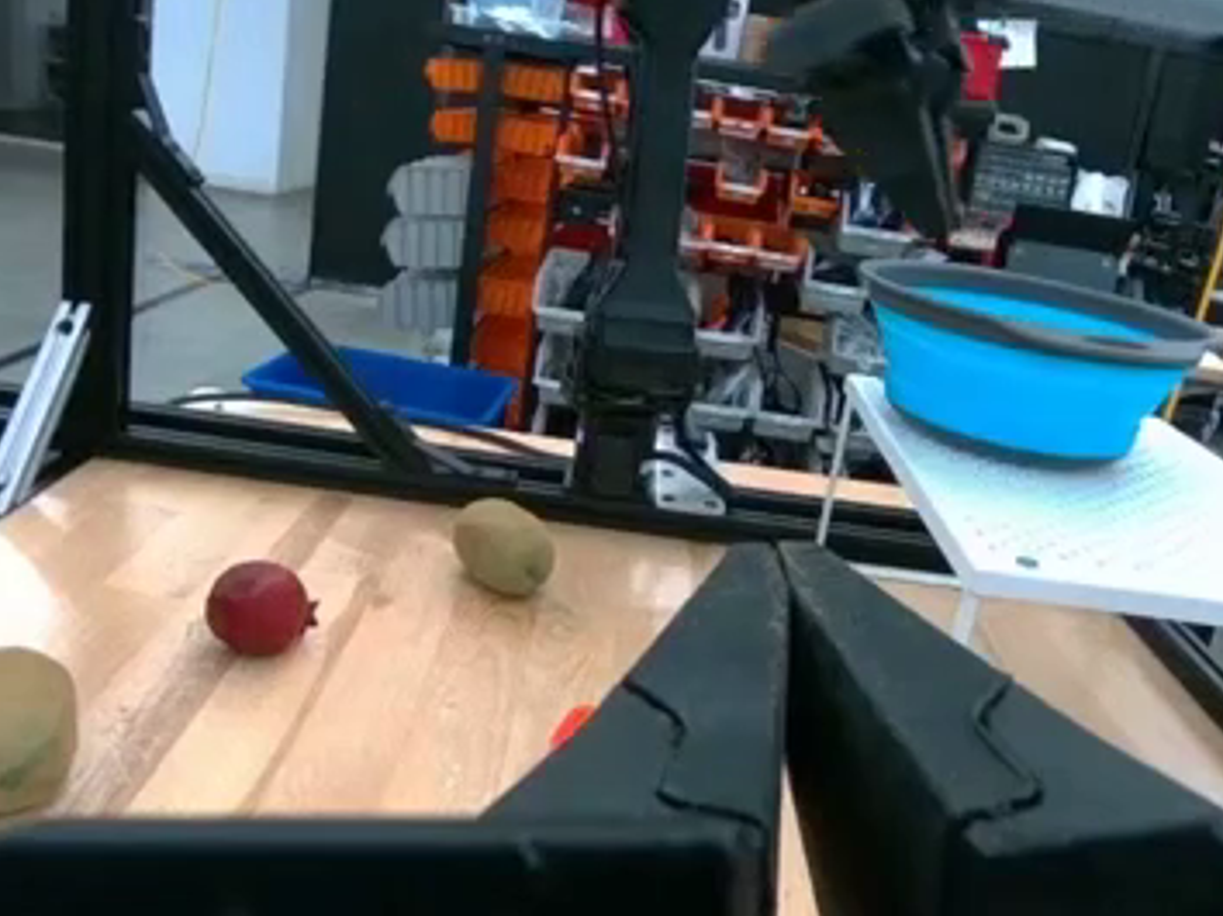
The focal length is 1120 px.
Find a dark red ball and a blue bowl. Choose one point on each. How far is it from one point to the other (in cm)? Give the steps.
Dark red ball: pixel (260, 610), depth ~ 54.5 cm
Blue bowl: pixel (1038, 361), depth ~ 55.0 cm
Offset in the image plane ~ 40.0 cm
Depth offset = 55.0 - 54.5 = 0.5 cm
Total distance = sqrt(offset in the image plane**2 + depth offset**2) = sqrt(40.0**2 + 0.5**2) = 40.0 cm
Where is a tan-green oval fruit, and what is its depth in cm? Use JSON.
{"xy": [8, 731], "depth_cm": 41.3}
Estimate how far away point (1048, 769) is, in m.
0.063
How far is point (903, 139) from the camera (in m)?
0.477
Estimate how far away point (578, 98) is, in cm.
255.8
